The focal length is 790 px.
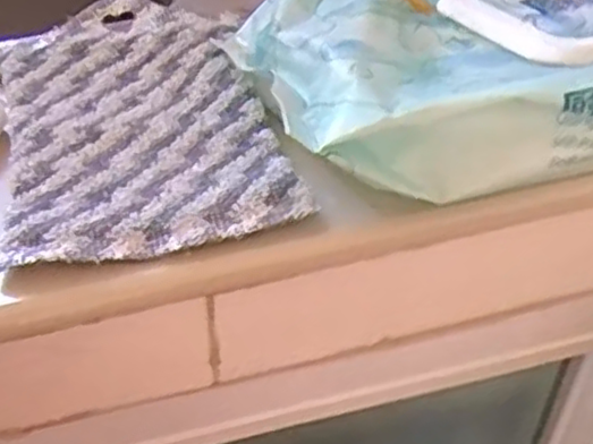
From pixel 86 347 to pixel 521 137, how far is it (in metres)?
0.14

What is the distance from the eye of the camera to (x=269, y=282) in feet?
0.77

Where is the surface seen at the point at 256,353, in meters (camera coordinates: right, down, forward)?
(-0.013, 0.043, 0.258)

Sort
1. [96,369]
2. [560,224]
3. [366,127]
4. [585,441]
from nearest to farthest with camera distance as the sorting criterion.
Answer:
[366,127]
[96,369]
[560,224]
[585,441]

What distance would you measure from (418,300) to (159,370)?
8.8 cm

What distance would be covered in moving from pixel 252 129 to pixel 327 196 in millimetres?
39

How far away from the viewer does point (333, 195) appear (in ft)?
0.79

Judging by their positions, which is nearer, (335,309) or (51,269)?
(51,269)

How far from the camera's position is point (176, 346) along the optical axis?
0.24m

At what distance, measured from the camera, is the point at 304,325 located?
25.6 cm

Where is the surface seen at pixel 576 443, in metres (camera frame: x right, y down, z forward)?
(0.160, 0.128, 0.486)

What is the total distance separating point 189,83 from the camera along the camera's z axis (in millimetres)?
277

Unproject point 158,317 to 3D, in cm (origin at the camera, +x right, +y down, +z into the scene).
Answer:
(-4.1, 2.8, 23.0)

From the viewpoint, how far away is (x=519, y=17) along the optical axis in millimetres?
270

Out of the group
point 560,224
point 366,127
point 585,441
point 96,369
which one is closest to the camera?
point 366,127

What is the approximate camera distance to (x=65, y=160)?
24.4cm

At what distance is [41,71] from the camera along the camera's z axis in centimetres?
28.1

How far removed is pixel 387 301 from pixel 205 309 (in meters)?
0.06

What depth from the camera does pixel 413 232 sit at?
0.24m

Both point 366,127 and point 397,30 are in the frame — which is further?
point 397,30

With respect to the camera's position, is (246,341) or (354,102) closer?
(354,102)

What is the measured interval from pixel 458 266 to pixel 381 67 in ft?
0.24

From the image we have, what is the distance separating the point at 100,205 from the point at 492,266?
0.423ft
